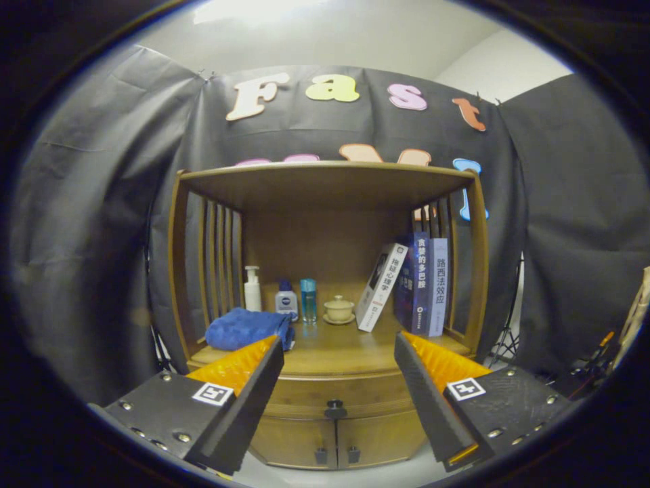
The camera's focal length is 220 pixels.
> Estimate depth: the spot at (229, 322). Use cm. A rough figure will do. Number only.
40
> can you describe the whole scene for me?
a wooden cabinet with an open shelf stands in front of black fabric that has big colorful letters on it. on the shelf there's a blue cloth, a few bottles, a small lidded cup and some books, one of them leaning over. two gripper jaws reach in from the bottom of the view.
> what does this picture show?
a gripper with two orange-lined jaws faces a wooden cabinet shelf holding a blue cloth, some bottles, a small lidded cup and a few books.
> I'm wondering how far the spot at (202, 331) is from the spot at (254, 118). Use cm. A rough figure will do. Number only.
95
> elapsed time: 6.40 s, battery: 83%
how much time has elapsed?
6.40 s have elapsed.
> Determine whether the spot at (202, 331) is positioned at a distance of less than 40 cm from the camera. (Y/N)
N.
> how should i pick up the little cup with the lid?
grip it gently around the body and keep it upright so the lid doesn't slide off.
